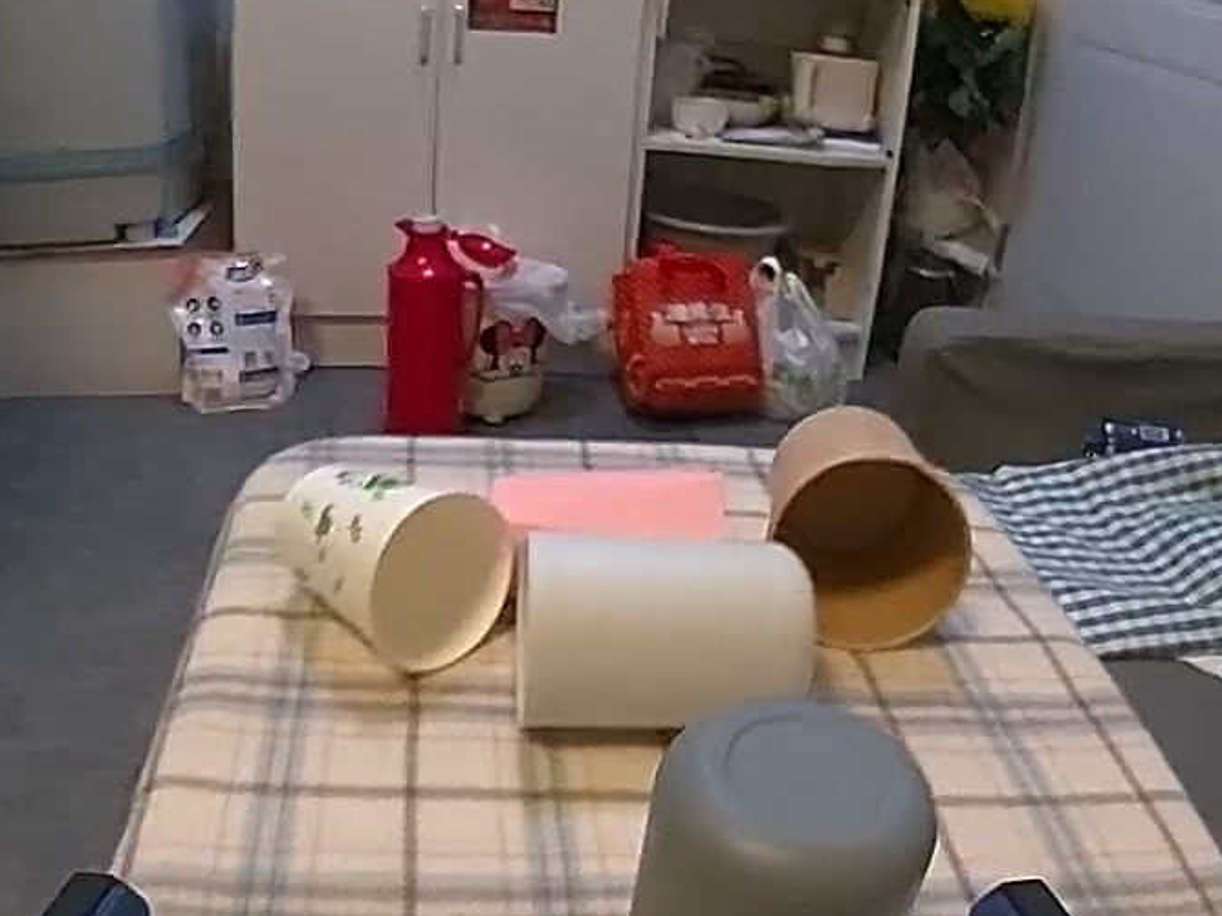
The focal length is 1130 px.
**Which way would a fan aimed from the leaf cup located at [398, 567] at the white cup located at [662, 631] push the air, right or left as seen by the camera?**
Right

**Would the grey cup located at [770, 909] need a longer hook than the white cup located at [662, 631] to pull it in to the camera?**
No

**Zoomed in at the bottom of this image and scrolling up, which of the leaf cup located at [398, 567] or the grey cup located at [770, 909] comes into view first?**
The grey cup

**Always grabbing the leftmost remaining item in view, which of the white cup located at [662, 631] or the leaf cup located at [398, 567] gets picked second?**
The white cup

